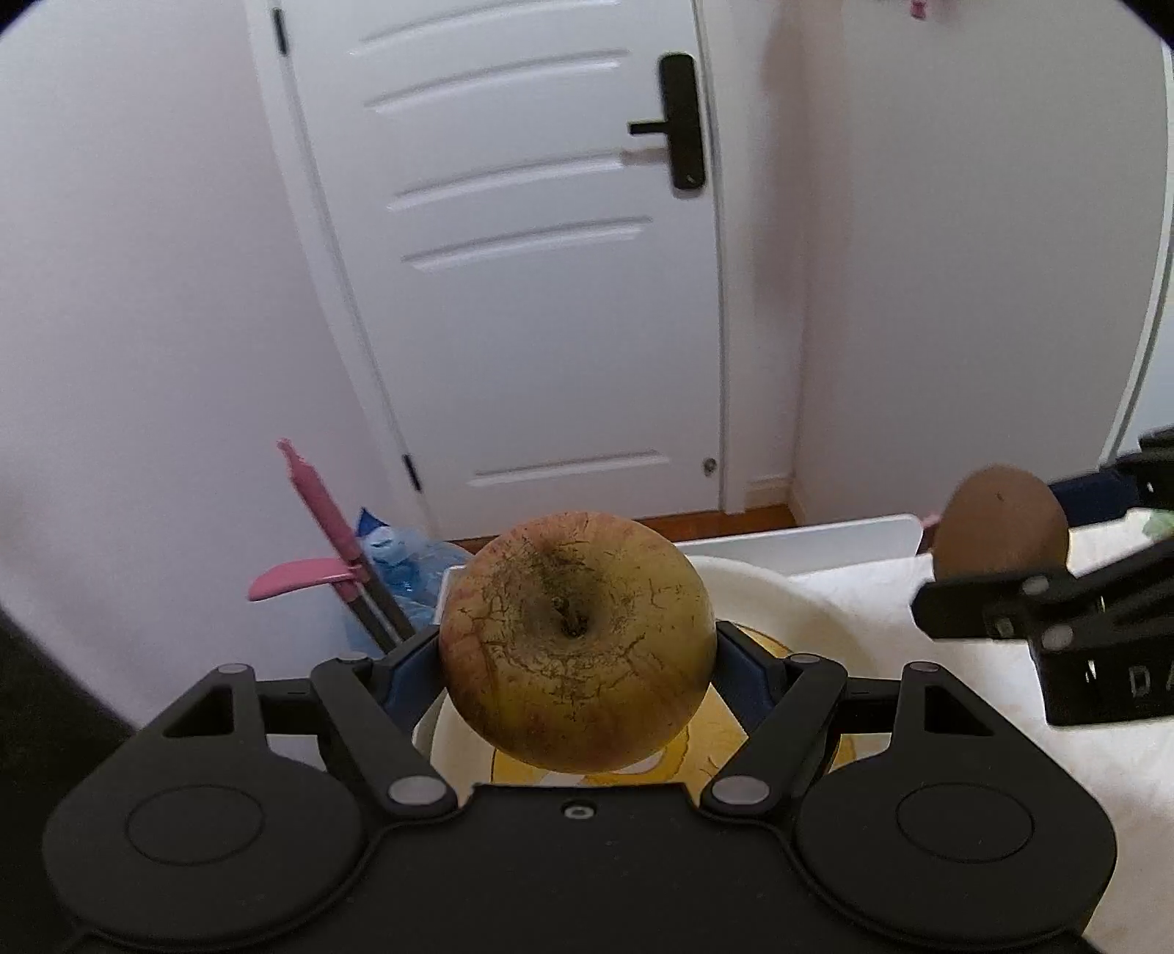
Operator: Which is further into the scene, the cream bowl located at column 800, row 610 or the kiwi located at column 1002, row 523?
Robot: the cream bowl
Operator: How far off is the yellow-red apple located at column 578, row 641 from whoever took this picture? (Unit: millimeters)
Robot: roughly 121 mm
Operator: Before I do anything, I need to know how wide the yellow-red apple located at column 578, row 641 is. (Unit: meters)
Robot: roughly 0.065 m
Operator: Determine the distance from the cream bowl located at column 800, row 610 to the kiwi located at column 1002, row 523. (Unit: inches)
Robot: roughly 5.2 in
